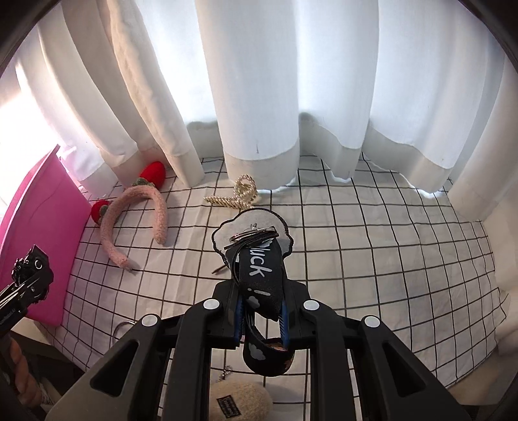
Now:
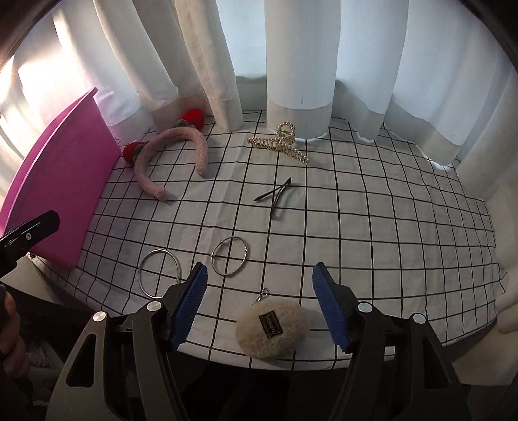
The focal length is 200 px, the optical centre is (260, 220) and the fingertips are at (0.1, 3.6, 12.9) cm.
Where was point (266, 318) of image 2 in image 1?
[223, 401]
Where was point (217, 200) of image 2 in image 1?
[176, 272]
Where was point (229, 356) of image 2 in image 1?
out of view
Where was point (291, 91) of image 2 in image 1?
[245, 140]
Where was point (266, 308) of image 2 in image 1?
[224, 392]
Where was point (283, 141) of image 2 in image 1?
[241, 199]
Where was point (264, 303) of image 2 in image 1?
[223, 385]
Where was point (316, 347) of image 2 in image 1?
[283, 418]
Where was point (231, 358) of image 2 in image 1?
out of view
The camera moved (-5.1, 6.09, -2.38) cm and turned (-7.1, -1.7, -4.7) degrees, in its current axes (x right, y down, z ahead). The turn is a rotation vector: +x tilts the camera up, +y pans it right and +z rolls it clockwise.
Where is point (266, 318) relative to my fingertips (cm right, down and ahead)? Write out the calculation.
Same point in image 1: (223, 401)
Lens distortion: too large to triangulate
Depth ~ 17.7 cm
Right of the camera ~ 0.6 cm
Down from the camera ~ 9.5 cm
Offset = (right, down, depth) - fingertips = (0.6, 9.5, 17.7) - (0.1, 3.6, 12.9) = (0.5, 5.9, 4.8) cm
Would the fingertips close on that exact spot? no
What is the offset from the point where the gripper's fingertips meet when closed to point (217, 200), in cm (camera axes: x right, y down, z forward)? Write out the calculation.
Same point in image 1: (176, 272)
Lens distortion: too large to triangulate
Depth ~ 28.9 cm
Right of the camera = (x - centre x) * depth / focal length = (217 - 260) * 28.9 / 200 = -6.2 cm
Down from the camera = (y - centre y) * depth / focal length = (200 - 220) * 28.9 / 200 = -2.9 cm
Offset = (right, down, depth) - fingertips = (-6.2, -2.9, 28.9) - (0.1, 3.6, 12.9) = (-6.3, -6.5, 16.0) cm
Would the fingertips close on that exact spot? no
